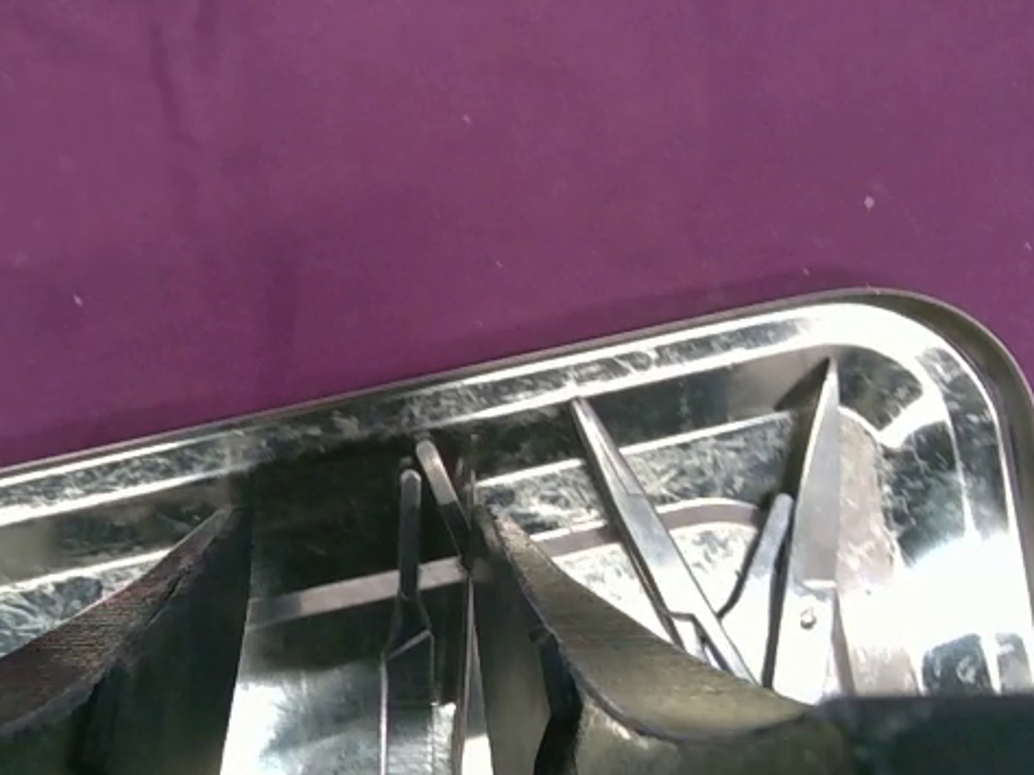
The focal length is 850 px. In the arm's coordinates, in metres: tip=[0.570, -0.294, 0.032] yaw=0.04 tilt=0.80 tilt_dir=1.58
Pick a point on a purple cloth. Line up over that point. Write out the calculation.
Purple cloth: pixel (77, 175)
Spot straight below the gripper: (362, 510)
Error right in the image ≈ -0.052 m
Error up in the image ≈ 0.061 m
Image right, in the arm's axes = (cos(yaw), sin(yaw)) = (cos(0.04), sin(0.04)) = (0.999, 0.040)
Image up, in the arm's axes = (-sin(yaw), cos(yaw)) = (-0.040, 0.999)
Move = error right × image right + error up × image up = -0.052 × (0.999, 0.040) + 0.061 × (-0.040, 0.999) = (-0.054, 0.059) m
Target = tip + move = (0.570, -0.294) + (-0.054, 0.059) = (0.516, -0.235) m
Distance to move = √((-0.054)² + 0.059²) = 0.080 m
Lined up to begin with (within 0.02 m)? 0.080 ≥ 0.02, so no
